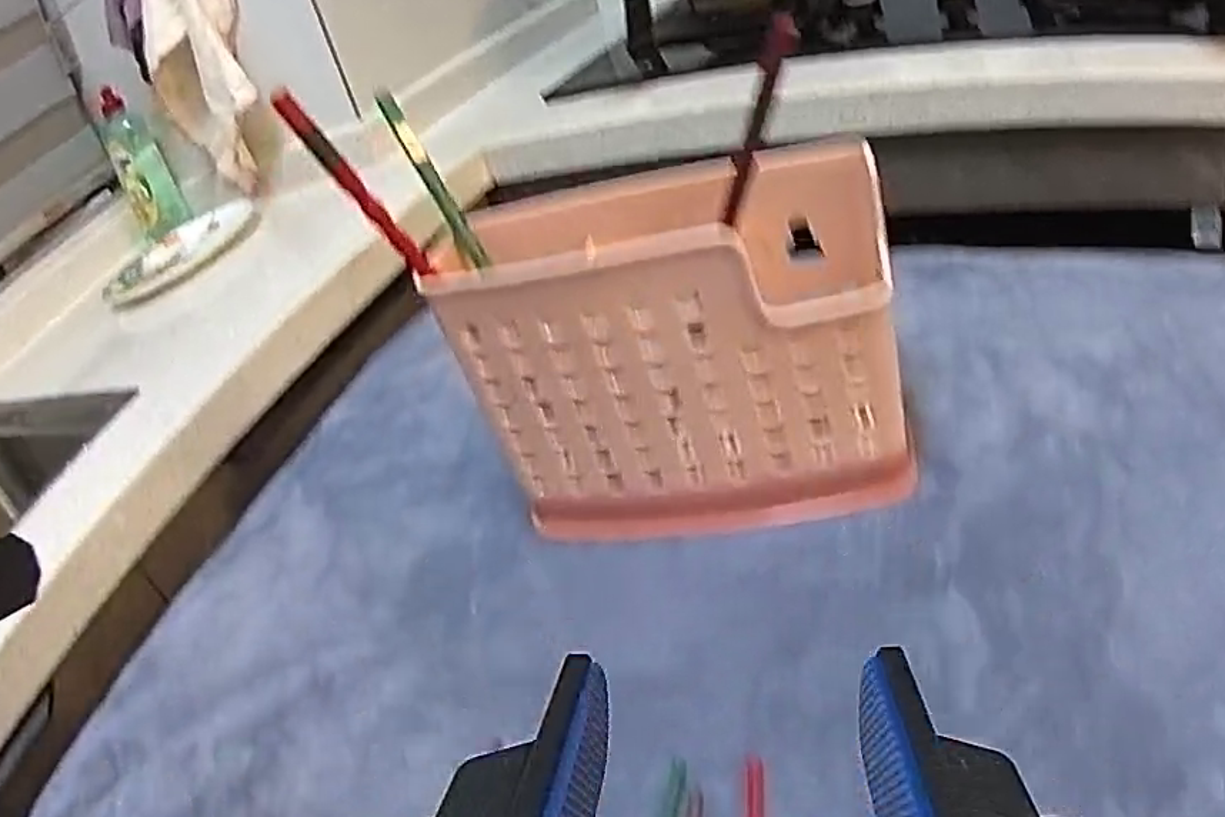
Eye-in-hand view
> When the dark red chopstick @ (301, 124) is the comparison point, does the cloth @ (192, 9) sit closer to the camera or farther from it? Return JSON.
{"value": "farther"}
> Reply with right or left: which side of the dark red chopstick @ (301, 124) is the pink perforated basket @ (667, 370) on in the image? Return JSON.
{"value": "right"}
> Is the pink perforated basket @ (667, 370) more than 0.37 metres in width? Return JSON.
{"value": false}
